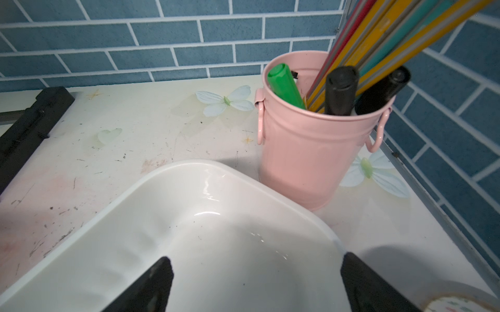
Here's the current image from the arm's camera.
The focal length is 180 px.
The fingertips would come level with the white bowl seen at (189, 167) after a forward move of 7 centimetres.
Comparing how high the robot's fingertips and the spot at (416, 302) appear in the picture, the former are higher.
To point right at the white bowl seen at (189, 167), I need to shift 6 centimetres left and 1 centimetre up.
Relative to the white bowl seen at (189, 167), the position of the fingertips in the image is lower.
